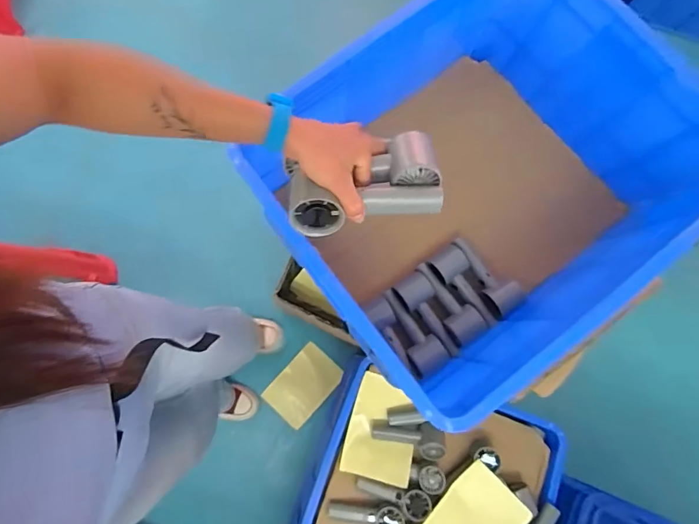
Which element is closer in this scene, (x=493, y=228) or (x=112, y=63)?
(x=112, y=63)

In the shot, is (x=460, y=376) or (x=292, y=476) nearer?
(x=460, y=376)

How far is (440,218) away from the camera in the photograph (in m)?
0.836

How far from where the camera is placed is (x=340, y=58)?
0.609m

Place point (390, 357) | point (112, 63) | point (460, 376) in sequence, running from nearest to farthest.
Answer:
point (112, 63) → point (390, 357) → point (460, 376)

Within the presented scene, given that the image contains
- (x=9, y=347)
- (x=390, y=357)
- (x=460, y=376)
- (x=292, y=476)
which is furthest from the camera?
(x=292, y=476)

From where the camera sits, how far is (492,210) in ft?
2.651

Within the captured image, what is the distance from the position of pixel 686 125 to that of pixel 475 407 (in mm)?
549

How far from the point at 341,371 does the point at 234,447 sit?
402 millimetres

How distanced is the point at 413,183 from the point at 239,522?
3.685ft

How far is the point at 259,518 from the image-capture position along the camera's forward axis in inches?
46.64

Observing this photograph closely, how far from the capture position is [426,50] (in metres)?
0.751

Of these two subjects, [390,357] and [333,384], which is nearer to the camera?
[390,357]

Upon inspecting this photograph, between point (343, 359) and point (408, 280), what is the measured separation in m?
0.581

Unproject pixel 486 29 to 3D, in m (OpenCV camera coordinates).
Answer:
(0.260, -0.447, 0.839)

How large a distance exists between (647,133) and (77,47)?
84.7 centimetres

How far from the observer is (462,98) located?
0.796 m

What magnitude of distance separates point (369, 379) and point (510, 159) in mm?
575

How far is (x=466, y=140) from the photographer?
0.785m

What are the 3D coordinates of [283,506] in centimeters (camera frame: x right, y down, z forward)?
(-18.0, 64.8, 119.3)

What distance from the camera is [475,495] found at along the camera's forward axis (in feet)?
3.145

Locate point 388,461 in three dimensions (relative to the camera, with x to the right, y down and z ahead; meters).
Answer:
(0.080, 0.429, 0.985)

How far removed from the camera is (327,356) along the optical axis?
1322 millimetres
